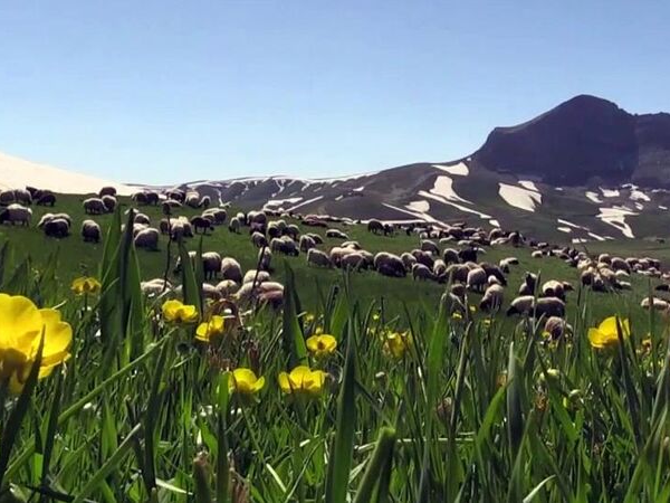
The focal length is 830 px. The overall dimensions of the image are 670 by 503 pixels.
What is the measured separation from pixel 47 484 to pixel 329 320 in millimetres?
2430

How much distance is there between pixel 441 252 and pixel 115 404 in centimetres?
3316

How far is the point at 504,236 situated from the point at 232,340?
45.3m

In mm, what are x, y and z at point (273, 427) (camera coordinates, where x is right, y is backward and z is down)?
(-144, -1930, 408)

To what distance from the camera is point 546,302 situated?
2363cm

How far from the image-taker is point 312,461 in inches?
69.3

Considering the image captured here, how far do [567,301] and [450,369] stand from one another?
26609 millimetres

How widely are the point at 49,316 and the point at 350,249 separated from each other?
27501 millimetres

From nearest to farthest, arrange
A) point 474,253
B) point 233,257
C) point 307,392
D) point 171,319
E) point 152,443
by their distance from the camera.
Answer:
point 152,443, point 307,392, point 171,319, point 233,257, point 474,253

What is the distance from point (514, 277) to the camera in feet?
103

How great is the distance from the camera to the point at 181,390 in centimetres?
212

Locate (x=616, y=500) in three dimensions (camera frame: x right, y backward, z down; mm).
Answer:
(530, -1554, 467)

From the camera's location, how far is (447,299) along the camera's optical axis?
199 cm

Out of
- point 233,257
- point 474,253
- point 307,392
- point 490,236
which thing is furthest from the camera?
point 490,236

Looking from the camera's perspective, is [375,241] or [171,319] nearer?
[171,319]

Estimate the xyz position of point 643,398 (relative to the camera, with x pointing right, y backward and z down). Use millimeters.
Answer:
(656, -1757, 312)

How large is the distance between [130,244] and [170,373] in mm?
647

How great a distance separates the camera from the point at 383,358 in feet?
10.5

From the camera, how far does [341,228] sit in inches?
1558

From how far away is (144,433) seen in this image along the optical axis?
142cm

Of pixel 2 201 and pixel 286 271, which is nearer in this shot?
pixel 286 271

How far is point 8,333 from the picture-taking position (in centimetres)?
104
